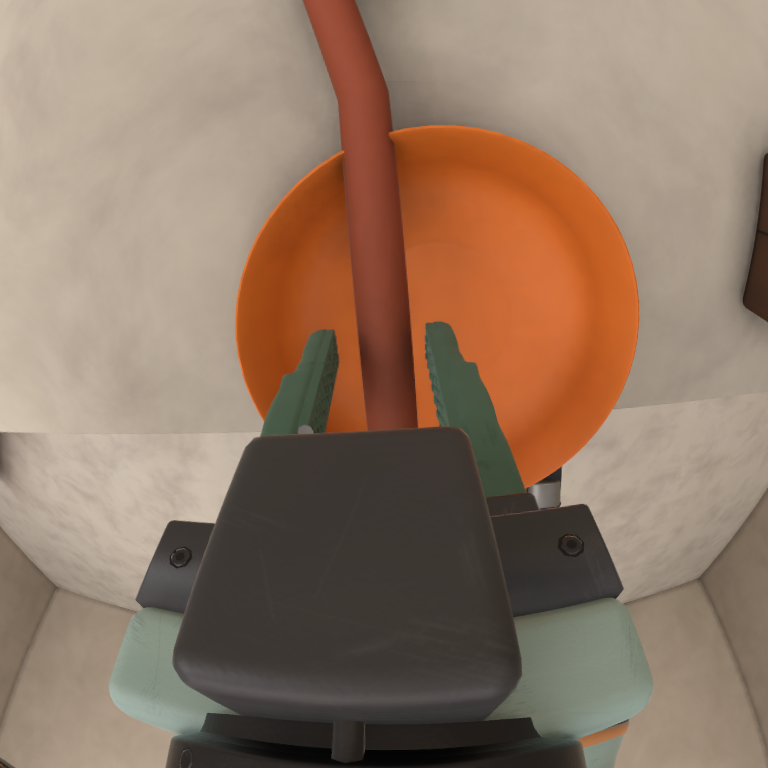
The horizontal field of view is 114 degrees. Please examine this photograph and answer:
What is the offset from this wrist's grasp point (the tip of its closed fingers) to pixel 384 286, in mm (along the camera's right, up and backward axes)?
(1, 22, 13)

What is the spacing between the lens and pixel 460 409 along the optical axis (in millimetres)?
106

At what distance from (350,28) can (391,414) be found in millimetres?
179

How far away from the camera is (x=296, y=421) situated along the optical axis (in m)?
0.107

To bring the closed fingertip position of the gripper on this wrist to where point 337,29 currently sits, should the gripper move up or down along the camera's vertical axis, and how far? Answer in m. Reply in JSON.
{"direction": "up", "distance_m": 0.140}

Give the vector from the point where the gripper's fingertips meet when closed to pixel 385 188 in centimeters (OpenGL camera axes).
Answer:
(0.2, 6.3, 2.2)

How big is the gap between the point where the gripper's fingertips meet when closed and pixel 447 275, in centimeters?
8.4

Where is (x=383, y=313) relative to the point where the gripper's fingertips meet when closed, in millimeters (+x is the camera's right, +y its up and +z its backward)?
(1, 11, 10)

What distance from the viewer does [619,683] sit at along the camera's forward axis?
33 millimetres

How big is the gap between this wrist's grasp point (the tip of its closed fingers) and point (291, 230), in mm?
76

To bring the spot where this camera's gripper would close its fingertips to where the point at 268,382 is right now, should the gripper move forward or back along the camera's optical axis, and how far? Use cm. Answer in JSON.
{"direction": "forward", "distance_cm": 4.7}

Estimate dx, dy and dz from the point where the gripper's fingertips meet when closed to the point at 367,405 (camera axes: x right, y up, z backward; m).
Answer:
(-0.006, -0.028, -0.006)

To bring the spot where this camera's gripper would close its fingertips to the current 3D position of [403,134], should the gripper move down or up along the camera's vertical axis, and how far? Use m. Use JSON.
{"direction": "up", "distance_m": 0.090}

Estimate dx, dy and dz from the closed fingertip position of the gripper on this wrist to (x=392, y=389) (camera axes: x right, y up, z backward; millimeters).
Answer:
(5, -20, 3)

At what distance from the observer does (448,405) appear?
0.360 ft

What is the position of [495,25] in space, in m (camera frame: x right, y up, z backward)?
(0.064, 0.206, -0.147)

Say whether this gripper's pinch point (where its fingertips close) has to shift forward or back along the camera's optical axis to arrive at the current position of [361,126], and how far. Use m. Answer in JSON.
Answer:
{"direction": "back", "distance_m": 0.030}

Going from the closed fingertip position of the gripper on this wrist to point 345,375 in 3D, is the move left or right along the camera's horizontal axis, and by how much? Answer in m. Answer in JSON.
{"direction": "left", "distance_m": 0.024}
